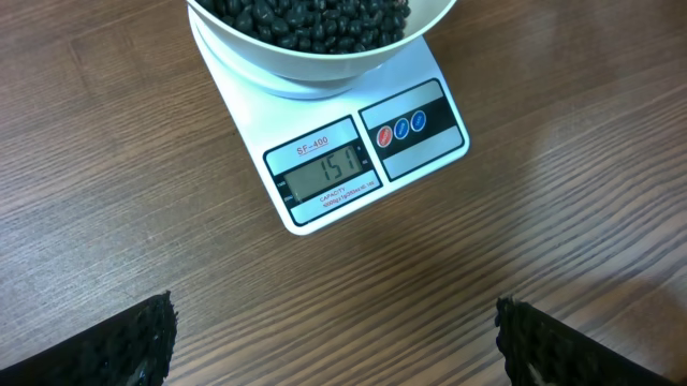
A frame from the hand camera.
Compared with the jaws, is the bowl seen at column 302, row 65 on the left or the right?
left
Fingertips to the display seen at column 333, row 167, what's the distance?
15.5 centimeters
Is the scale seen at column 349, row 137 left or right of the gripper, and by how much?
0.3 centimeters right
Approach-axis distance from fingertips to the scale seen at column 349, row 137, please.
16.5 centimeters
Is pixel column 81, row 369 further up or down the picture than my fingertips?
down
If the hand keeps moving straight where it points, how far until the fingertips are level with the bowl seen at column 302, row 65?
10.8 centimeters
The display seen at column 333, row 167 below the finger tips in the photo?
no
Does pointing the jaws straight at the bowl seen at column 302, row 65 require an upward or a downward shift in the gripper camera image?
up
